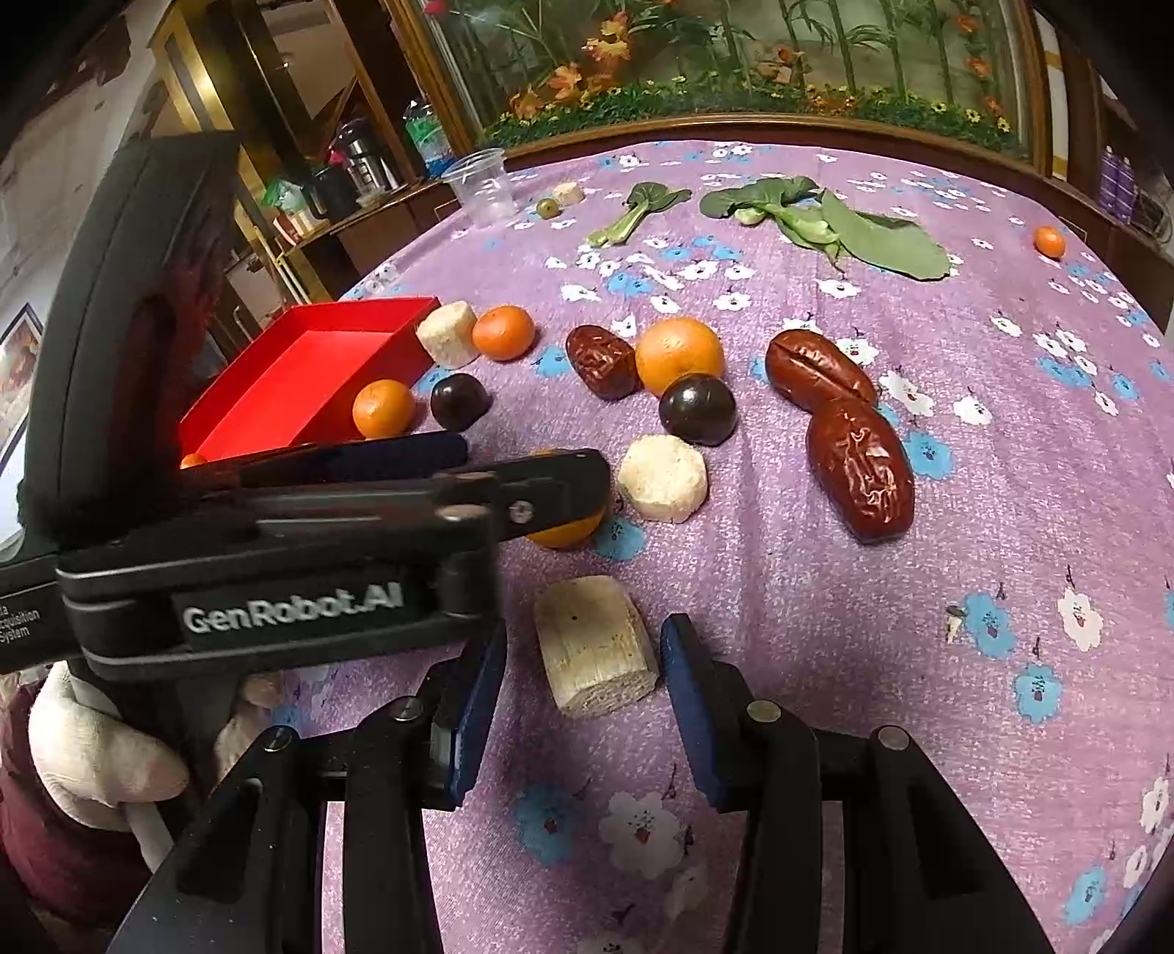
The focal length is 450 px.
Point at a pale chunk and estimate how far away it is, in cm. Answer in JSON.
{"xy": [593, 645], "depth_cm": 11.0}
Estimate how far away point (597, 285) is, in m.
0.264
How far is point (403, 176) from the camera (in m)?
1.266
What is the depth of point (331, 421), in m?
0.215
